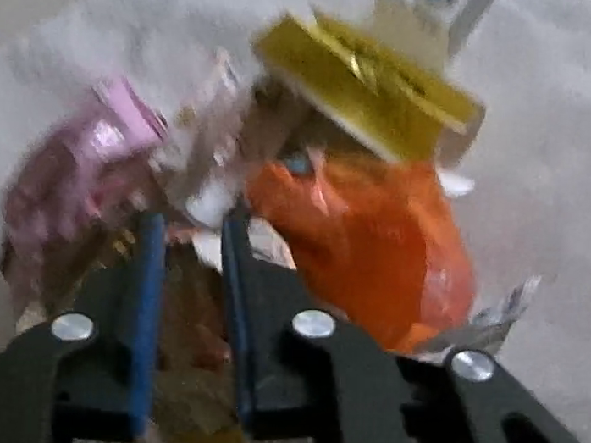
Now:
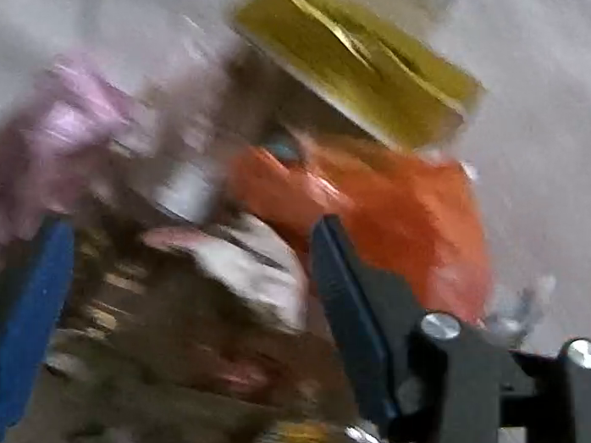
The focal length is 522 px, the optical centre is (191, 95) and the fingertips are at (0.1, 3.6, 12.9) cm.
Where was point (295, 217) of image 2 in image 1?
[299, 222]
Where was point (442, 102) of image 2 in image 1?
[442, 122]
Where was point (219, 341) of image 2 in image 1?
[214, 322]
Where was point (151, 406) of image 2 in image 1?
[161, 385]
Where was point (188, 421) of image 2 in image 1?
[193, 400]
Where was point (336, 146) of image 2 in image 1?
[341, 161]
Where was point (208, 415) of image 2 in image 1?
[211, 394]
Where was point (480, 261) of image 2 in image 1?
[464, 266]
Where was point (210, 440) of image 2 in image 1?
[213, 418]
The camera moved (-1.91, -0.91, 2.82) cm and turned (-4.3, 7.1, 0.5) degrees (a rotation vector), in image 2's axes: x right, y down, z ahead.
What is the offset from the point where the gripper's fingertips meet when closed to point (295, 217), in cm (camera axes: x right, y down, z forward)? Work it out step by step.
In image 1: (299, 222)
Lens distortion: small
Corrected for the turn = (299, 222) rotated by (4.3, -7.1, -0.5) degrees = (233, 179)
Shift in x = 233 - 295 = -62 px
Pixels from centre = 233 - 191 = 42 px
Depth = (focal length * move right - pixels from centre * move ahead) / shift = (522 * (-1.91) - 42 * 2.82) / (-62) = (-997.02 - 118.44) / (-62) = -1115.46 / (-62) = 18.0 cm
Right of the camera ~ 3.7 cm
Down from the camera ~ 4.4 cm
From the fingertips = (right, down, depth) - fingertips = (3.7, 4.4, 18.0) - (0.1, 3.6, 12.9) = (3.6, 0.8, 5.1) cm
Between the fingers? no
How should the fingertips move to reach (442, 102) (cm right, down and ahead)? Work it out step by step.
In image 1: (442, 122)
Lens distortion: large, but it mostly cancels out here
Corrected for the turn = (442, 122) rotated by (4.3, -7.1, -0.5) degrees = (366, 81)
Shift in x = 366 - 442 = -76 px
Pixels from centre = 366 - 191 = 175 px
Depth = (focal length * move right - pixels from centre * move ahead) / shift = (522 * (-1.91) - 175 * 2.82) / (-76) = (-997.02 - 493.5) / (-76) = -1490.52 / (-76) = 19.6 cm
Right of the camera ~ 10.3 cm
Down from the camera ~ 0.3 cm
From the fingertips = (right, down, depth) - fingertips = (10.3, 0.3, 19.6) - (0.1, 3.6, 12.9) = (10.2, -3.3, 6.7) cm
Between the fingers? no
